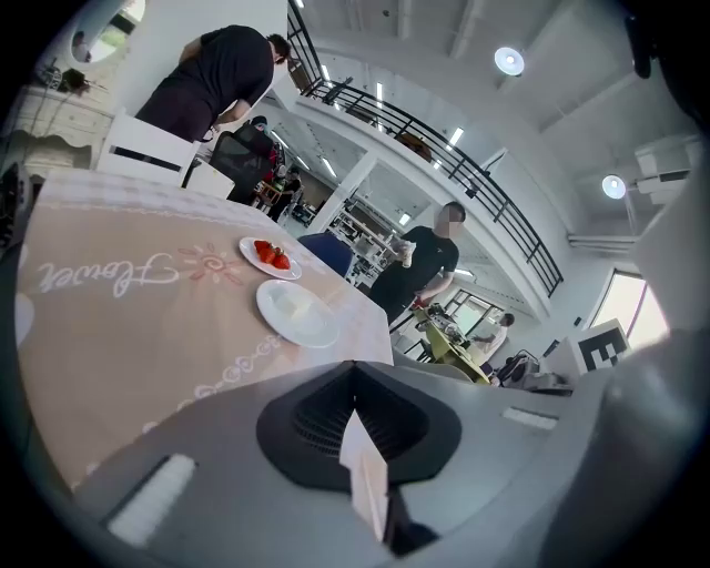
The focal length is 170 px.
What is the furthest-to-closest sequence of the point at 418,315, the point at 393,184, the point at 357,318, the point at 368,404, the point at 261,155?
1. the point at 393,184
2. the point at 418,315
3. the point at 261,155
4. the point at 357,318
5. the point at 368,404

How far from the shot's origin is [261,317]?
0.661 ft

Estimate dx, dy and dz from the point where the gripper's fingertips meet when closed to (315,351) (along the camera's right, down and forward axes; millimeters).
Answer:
(-63, 44, 112)

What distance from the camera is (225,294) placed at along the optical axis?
187 mm

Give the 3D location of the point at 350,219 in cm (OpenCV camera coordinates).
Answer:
(-8.8, -119.8, 307.5)

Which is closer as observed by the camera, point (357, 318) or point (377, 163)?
point (357, 318)

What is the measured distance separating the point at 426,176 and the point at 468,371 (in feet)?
9.74

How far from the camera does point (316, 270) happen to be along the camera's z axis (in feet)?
1.65

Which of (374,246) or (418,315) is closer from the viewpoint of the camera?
(418,315)

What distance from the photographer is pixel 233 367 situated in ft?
0.41

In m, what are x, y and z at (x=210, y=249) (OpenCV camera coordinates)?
(-0.241, -0.055, 0.226)

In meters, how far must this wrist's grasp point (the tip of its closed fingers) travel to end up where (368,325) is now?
0.32

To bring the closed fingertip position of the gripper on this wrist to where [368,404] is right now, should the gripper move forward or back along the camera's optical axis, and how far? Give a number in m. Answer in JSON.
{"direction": "back", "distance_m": 0.025}

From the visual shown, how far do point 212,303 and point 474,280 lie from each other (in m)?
5.66

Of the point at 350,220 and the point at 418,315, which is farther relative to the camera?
the point at 350,220

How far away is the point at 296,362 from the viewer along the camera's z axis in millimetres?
183

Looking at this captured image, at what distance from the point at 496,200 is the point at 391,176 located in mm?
2201

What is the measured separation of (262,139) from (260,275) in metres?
1.43

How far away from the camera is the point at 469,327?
4.35 meters

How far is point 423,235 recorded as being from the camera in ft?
3.88

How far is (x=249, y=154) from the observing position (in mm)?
989

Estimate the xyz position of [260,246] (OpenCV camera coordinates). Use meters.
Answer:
(-0.196, -0.073, 0.318)

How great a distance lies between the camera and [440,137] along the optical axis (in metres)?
2.47

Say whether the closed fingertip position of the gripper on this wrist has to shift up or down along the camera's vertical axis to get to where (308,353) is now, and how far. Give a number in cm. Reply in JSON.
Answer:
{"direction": "down", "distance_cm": 4.2}

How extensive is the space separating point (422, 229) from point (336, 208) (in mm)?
2038

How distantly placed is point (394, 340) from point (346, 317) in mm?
2199

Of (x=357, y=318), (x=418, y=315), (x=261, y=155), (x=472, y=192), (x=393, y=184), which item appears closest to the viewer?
(x=357, y=318)
